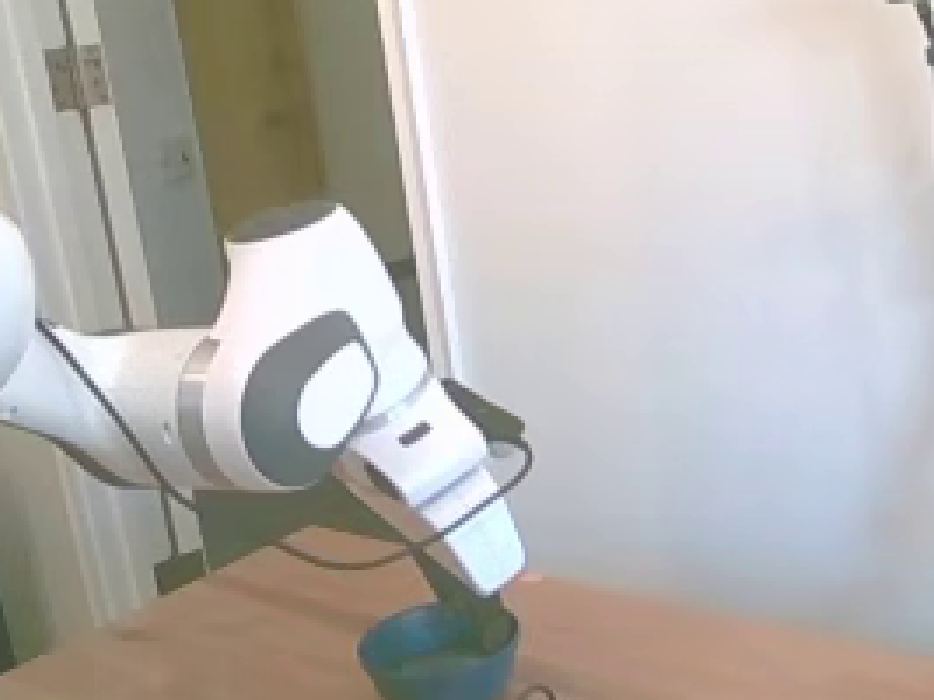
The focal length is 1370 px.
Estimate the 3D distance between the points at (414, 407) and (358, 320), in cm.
7.3
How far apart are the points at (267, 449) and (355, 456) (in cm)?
10.8
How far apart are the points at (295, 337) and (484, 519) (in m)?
0.168
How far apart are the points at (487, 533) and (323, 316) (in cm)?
17.0
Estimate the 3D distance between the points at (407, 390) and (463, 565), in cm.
11.3
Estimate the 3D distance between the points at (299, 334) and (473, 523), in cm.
16.4
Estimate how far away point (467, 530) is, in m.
0.837
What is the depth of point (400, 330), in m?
0.849
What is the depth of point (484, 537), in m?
0.843
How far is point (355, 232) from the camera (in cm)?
82.0
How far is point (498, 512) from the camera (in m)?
0.846
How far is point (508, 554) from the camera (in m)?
0.855
